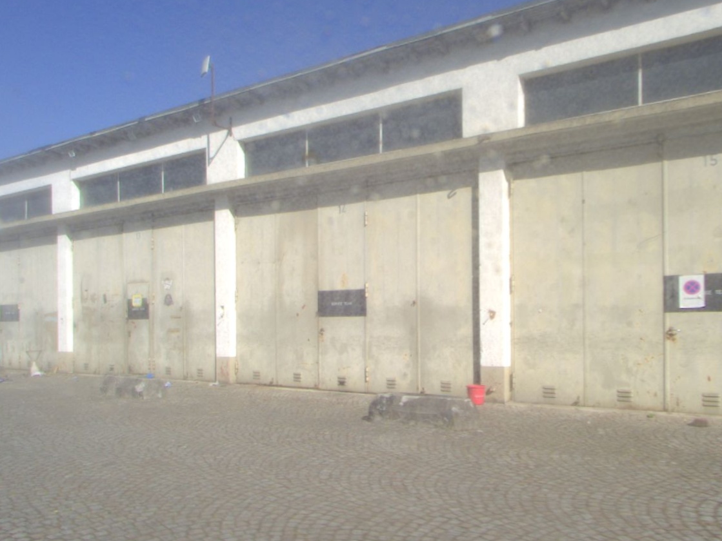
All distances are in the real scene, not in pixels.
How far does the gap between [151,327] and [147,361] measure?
0.79 m

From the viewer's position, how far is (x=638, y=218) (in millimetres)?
8626

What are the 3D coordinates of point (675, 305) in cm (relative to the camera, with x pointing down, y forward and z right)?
(45, 828, 419)

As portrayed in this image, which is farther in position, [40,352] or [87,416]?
[40,352]

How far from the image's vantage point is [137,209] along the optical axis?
15.0m

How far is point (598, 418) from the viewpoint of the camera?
8.37 metres

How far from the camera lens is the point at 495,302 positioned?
967 centimetres

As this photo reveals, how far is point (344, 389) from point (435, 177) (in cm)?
396

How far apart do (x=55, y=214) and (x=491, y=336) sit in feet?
40.0

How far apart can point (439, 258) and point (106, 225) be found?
368 inches

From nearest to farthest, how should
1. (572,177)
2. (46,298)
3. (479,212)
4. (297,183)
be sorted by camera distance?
1. (572,177)
2. (479,212)
3. (297,183)
4. (46,298)

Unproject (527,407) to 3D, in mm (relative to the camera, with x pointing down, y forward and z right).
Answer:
(1955, 9203, 2473)

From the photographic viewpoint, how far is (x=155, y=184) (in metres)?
15.0

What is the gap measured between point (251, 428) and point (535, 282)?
4598mm

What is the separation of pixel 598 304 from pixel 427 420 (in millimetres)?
3132

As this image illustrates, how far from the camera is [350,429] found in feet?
25.4

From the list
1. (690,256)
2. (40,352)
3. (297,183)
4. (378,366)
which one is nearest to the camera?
(690,256)

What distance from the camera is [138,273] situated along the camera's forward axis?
49.6ft

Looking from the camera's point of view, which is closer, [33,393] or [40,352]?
[33,393]

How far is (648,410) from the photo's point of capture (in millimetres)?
8375

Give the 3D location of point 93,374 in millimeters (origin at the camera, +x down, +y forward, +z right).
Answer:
(2519, 15884, -6646)

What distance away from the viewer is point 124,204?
14.8 metres
